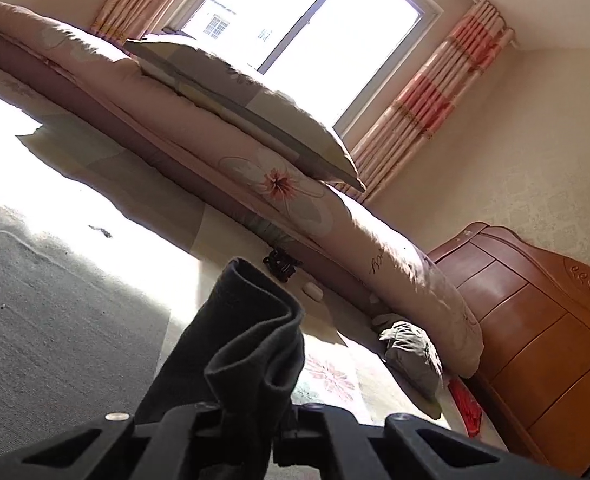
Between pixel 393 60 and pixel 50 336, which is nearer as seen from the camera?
pixel 50 336

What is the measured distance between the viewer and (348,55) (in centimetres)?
265.4

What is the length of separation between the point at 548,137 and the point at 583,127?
24.6 centimetres

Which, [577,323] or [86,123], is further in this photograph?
[577,323]

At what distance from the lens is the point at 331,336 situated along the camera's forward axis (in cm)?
75.3

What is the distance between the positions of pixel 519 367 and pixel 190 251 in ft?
3.813

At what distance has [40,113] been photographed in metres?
0.701

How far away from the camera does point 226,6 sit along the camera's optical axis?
7.985ft

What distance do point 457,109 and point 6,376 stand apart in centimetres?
301.7

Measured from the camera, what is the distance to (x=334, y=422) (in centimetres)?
8.9

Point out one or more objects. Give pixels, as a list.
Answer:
- window (308, 13)

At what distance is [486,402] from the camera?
1.172 m

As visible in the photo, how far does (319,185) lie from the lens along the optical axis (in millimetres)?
1028

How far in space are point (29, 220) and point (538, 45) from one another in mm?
3309

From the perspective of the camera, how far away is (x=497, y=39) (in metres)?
2.504

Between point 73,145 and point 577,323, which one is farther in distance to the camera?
point 577,323

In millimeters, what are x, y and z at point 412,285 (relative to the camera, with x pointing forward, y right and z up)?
(1101, 332, -121)

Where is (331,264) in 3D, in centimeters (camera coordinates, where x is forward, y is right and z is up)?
(104.3, 9.4, -6.3)
